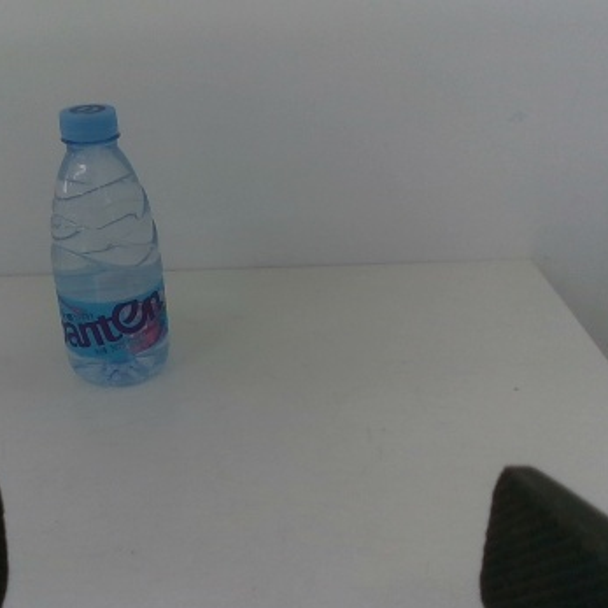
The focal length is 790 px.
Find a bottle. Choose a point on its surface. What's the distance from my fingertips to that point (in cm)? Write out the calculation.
Where the fingertips would meet: at (247, 525), depth ≈ 11.9 cm
Bottle: at (107, 268), depth ≈ 46.0 cm
Forward = object depth - fingertip depth = 46.0 - 11.9 = 34.1 cm
Right of the fingertips ≈ -6.2 cm
Down from the fingertips ≈ -5.8 cm
Total distance = √(forward² + right² + down²) = √(34.1² + (-6.2)² + (-5.8)²) = 35.1 cm
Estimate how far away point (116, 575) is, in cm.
35.3
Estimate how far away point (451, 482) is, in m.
0.401
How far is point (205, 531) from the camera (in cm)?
37.5
